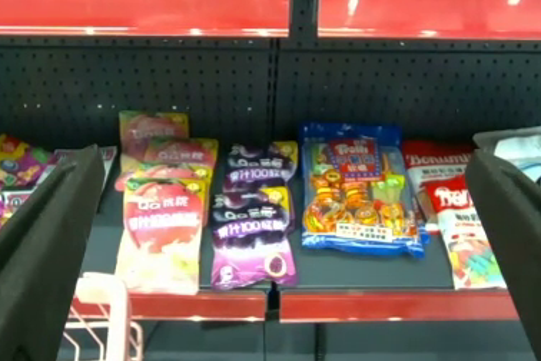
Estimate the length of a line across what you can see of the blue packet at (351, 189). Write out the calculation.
True size ~ 15.2 cm
Endpoints: (305, 189), (410, 189)
Size in the image = 410 - 305 = 105 px
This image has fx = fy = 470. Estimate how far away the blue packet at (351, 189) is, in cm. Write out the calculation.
Depth = focal length * true size / size in the image = 470 * 15.2 / 105 = 68.0 cm
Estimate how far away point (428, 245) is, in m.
0.641
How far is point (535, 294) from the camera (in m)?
0.097
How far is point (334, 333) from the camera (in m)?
0.956
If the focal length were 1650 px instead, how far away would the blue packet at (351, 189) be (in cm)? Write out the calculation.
Depth = focal length * true size / size in the image = 1650 * 15.2 / 105 = 238.9 cm
